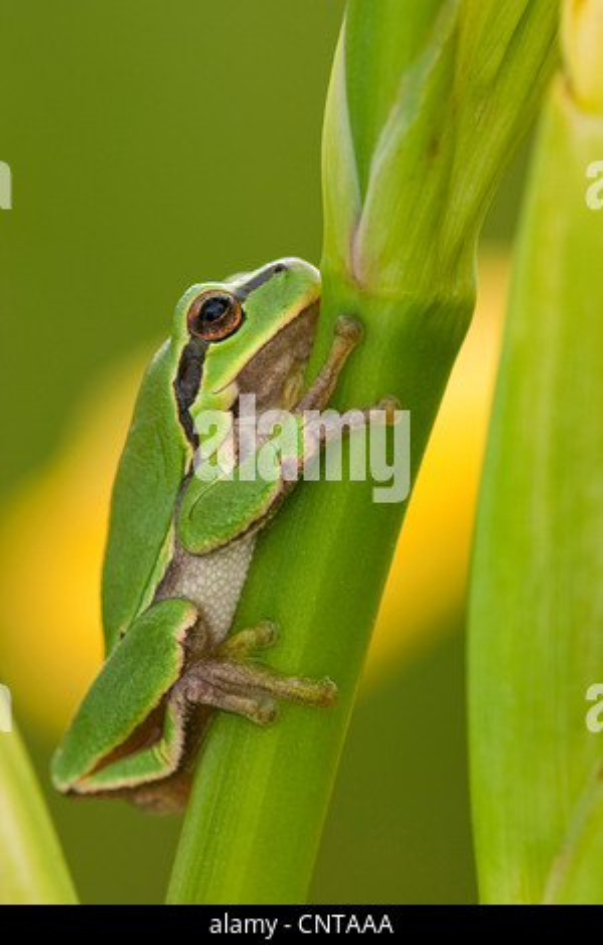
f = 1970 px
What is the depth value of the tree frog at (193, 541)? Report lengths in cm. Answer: 14.0 centimeters
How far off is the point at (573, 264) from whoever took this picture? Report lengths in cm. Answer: 9.6 centimeters
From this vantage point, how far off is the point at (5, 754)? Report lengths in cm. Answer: 11.0 centimeters
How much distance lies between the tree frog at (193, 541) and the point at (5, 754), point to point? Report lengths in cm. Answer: 3.3 centimeters
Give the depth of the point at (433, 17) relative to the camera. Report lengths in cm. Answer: 10.1 centimeters
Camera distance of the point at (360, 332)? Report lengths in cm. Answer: 10.6 centimeters
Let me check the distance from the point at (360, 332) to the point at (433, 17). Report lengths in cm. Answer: 1.7 centimeters
